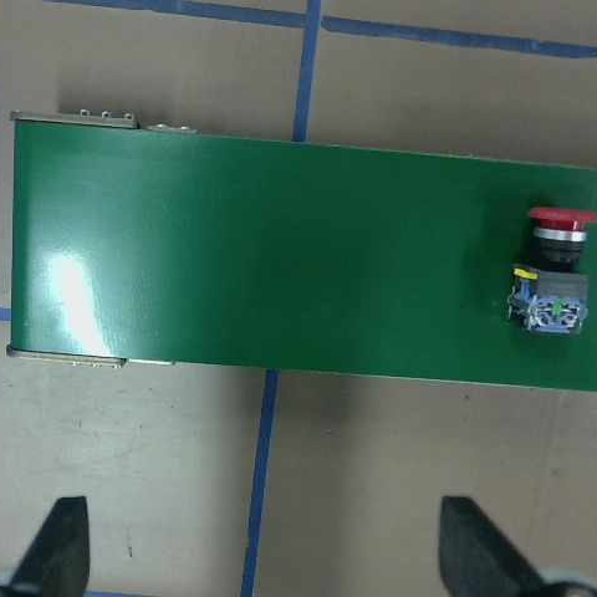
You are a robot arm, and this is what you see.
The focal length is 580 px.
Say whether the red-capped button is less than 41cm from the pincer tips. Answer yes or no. yes
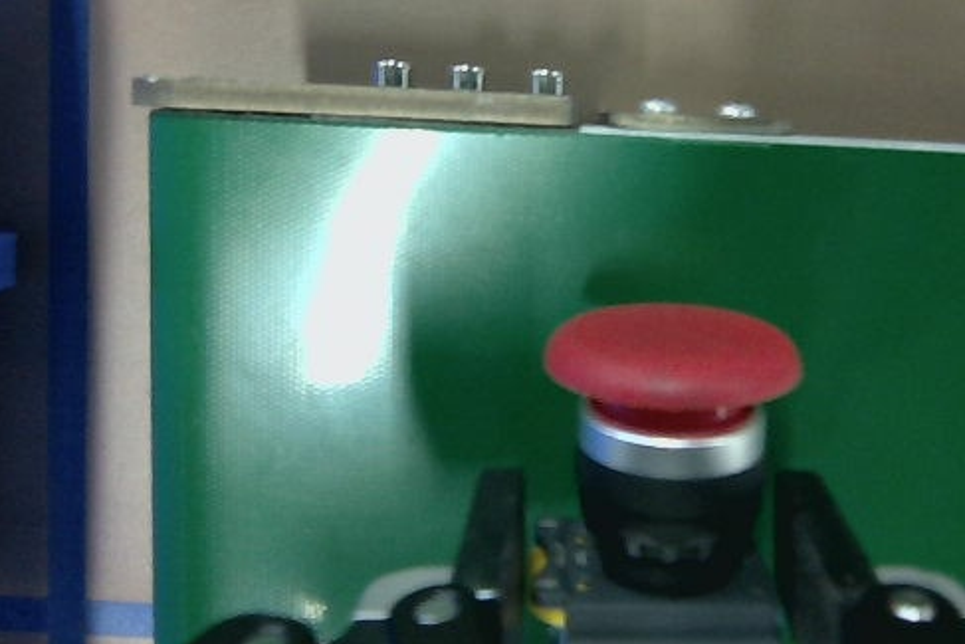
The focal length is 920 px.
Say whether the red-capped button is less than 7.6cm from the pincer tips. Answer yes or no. yes
